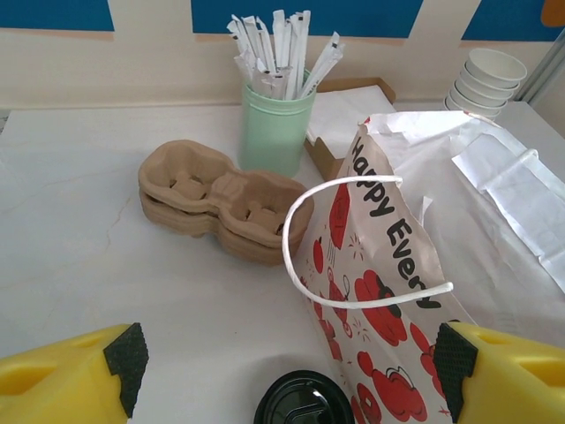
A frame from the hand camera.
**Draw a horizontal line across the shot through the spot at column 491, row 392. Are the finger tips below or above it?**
above

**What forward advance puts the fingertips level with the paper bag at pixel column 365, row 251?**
14.4 cm

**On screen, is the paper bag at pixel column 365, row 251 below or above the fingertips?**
above

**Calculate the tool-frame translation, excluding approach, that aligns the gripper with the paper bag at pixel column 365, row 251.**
right by 5.7 cm, down by 6.2 cm

